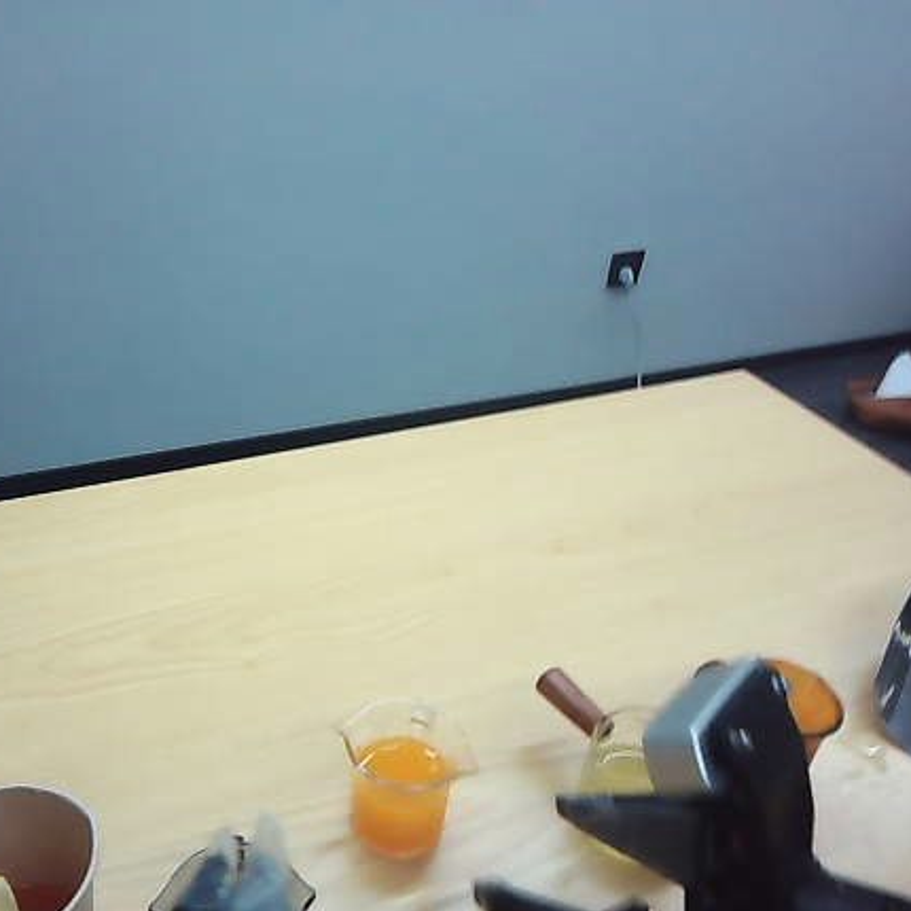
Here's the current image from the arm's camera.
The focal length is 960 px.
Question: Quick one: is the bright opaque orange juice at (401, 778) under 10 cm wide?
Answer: Yes.

